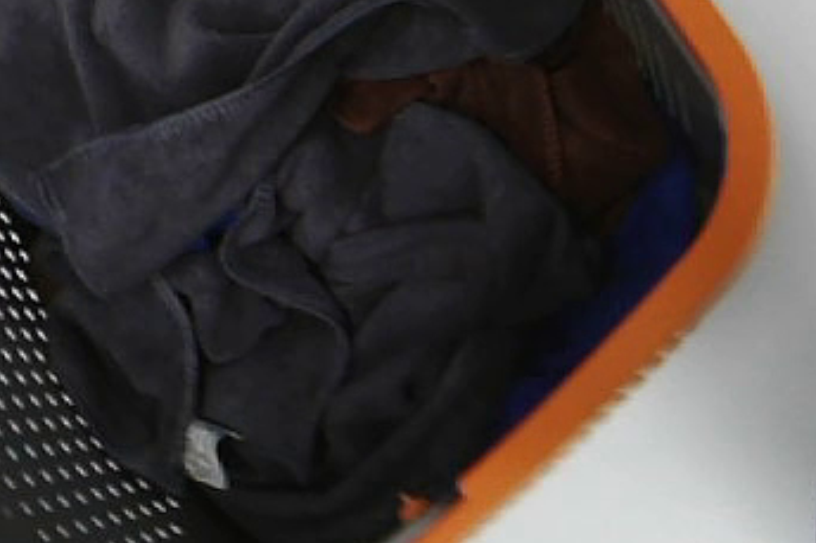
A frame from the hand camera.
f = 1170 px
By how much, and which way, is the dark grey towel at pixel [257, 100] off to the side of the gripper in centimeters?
left: 3.1 cm
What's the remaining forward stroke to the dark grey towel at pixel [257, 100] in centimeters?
25.3 cm
